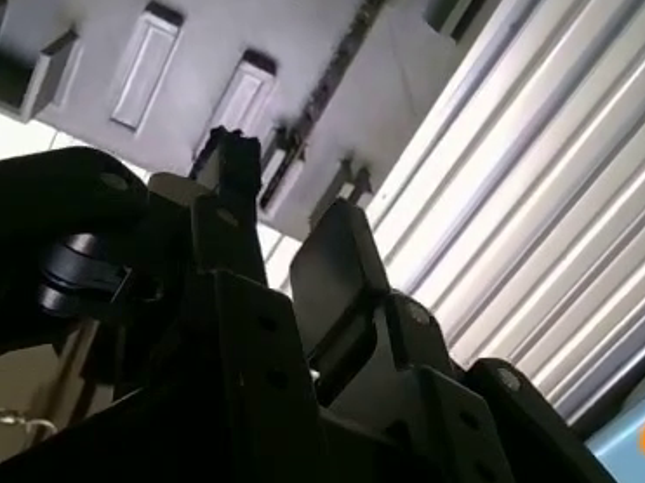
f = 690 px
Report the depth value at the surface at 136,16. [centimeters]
~29.4 cm.
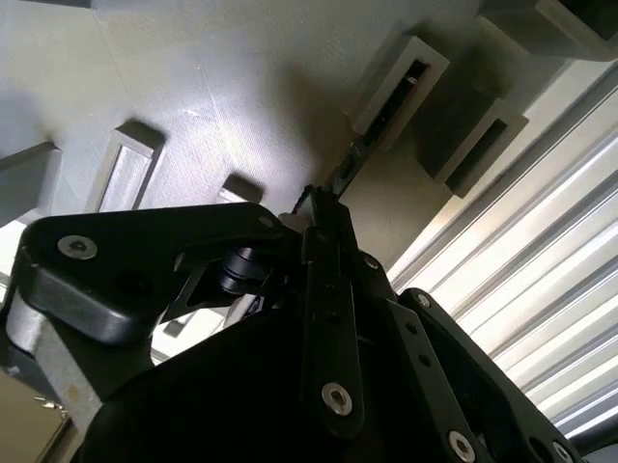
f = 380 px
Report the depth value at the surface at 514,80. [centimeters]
~14.4 cm.
